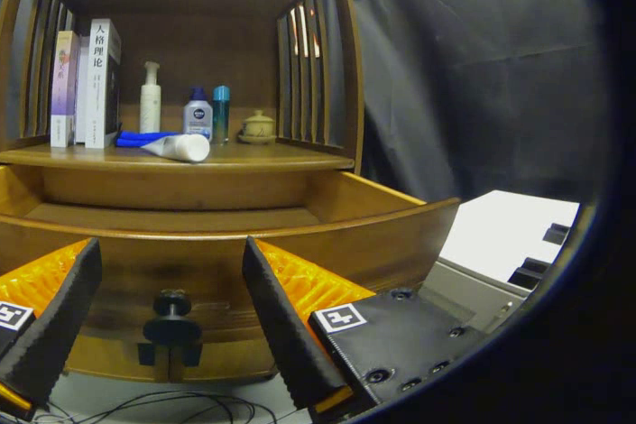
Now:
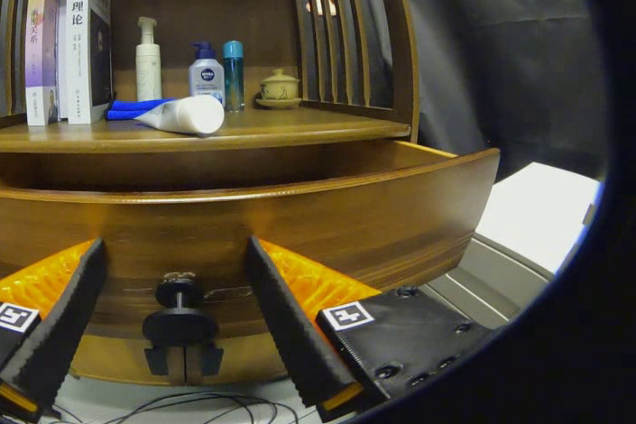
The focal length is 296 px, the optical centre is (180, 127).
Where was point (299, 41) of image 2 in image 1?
[279, 85]
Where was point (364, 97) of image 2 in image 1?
[324, 137]
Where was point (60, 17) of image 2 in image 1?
[82, 57]
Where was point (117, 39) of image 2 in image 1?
[125, 76]
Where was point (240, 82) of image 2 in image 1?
[226, 120]
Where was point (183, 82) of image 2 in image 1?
[178, 118]
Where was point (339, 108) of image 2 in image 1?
[305, 145]
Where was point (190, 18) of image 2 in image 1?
[189, 60]
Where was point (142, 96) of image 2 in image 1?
[144, 128]
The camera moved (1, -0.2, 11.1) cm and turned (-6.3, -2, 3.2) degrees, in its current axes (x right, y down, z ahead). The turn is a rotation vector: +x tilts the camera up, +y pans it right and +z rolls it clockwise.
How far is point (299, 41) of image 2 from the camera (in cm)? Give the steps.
In image 1: (279, 85)
Lens distortion: too large to triangulate
Estimated depth ≈ 56.6 cm
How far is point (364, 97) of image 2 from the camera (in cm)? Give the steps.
In image 1: (324, 137)
Lens distortion: too large to triangulate
Estimated depth ≈ 36.1 cm
